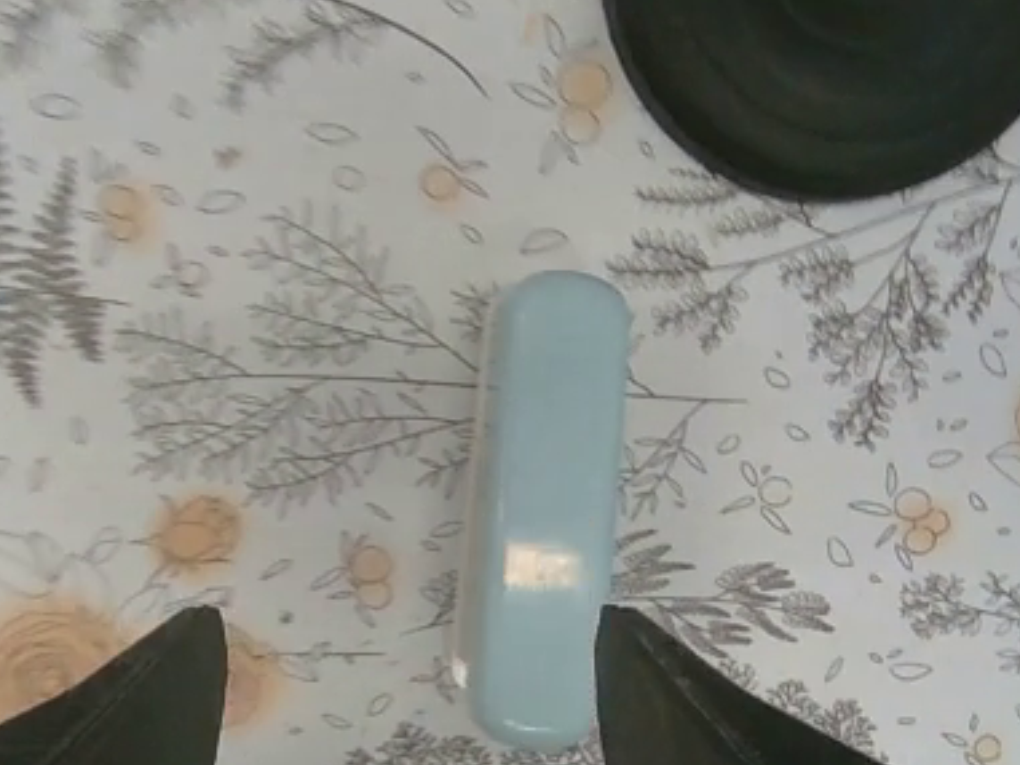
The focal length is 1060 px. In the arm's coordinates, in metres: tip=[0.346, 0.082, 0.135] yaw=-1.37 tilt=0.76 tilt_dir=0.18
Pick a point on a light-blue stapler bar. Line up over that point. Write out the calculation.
Light-blue stapler bar: pixel (544, 458)
Going straight down, the gripper lands at: (406, 517)
Gap right in the image ≈ 0.029 m
Gap up in the image ≈ 0.019 m
Image right, in the arm's axes = (cos(yaw), sin(yaw)) = (cos(-1.37), sin(-1.37)) = (0.199, -0.980)
Image up, in the arm's axes = (-sin(yaw), cos(yaw)) = (0.980, 0.199)
Move = gap right × image right + gap up × image up = 0.029 × (0.199, -0.980) + 0.019 × (0.980, 0.199) = (0.024, -0.025) m
New position = tip + move = (0.346, 0.082) + (0.024, -0.025) = (0.370, 0.057) m
Length of the move = √(0.024² + (-0.025)²) = 0.035 m
Lined up to begin with (within 0.02 m)? 0.035 ≥ 0.02, so no
